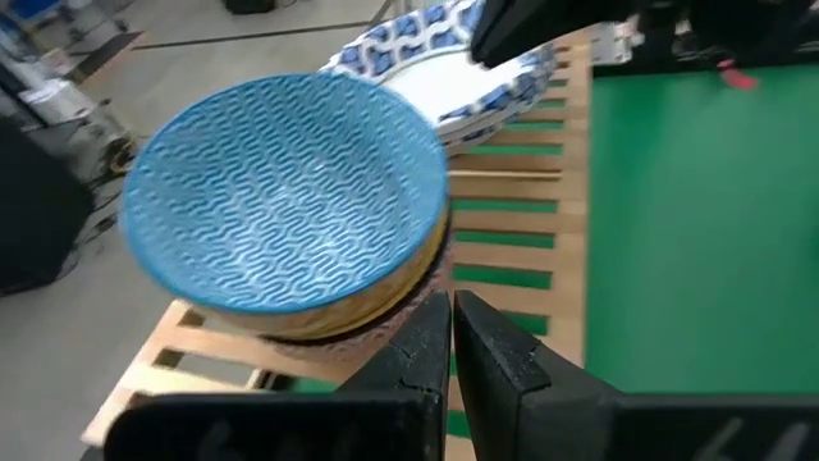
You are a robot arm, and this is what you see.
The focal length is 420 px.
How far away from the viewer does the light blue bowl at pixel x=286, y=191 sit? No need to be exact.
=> 8 inches
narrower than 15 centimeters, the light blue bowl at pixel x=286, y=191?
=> Yep
